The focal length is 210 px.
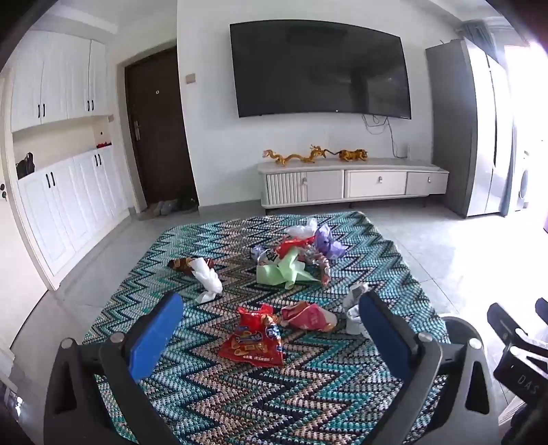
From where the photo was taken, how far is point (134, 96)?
178.2 cm

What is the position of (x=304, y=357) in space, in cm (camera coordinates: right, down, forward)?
(4.0, 15.3, 21.9)

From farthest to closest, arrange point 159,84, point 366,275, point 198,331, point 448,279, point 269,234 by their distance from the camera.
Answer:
point 159,84 → point 448,279 → point 269,234 → point 366,275 → point 198,331

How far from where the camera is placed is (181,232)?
0.545m

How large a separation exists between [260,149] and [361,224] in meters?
1.349

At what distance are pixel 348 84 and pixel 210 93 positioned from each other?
1125mm

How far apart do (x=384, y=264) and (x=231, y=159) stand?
1.568m

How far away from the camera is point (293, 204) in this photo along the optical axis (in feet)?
5.146

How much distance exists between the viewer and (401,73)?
1.223 metres

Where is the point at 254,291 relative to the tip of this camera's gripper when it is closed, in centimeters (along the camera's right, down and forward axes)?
(-2.6, 6.4, 20.2)

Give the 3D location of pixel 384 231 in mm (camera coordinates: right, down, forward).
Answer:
(796, 5, 1335)

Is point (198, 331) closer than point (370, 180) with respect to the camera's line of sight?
Yes

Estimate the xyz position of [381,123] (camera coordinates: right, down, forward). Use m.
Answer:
(0.997, -0.971, 1.529)

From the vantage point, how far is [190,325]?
0.276 m

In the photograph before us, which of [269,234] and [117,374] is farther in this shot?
[269,234]

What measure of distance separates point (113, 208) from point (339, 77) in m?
2.632

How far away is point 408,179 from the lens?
1.485 meters

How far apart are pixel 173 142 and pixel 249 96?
3.965 ft

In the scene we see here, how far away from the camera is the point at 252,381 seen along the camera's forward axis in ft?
0.642

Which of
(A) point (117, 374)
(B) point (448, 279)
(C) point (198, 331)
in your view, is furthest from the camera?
(B) point (448, 279)

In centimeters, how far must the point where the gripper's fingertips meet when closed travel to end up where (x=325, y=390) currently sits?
15.9

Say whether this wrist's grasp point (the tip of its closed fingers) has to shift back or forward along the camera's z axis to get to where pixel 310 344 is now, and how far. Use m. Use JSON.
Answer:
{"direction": "forward", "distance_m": 0.104}

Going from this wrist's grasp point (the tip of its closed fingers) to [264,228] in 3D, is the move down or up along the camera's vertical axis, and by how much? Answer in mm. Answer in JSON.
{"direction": "up", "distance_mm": 40}

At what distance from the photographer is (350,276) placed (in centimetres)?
33.7

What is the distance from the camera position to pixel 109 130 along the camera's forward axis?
1749 mm

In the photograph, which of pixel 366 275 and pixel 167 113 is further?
pixel 167 113

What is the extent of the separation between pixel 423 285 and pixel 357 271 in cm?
81.8
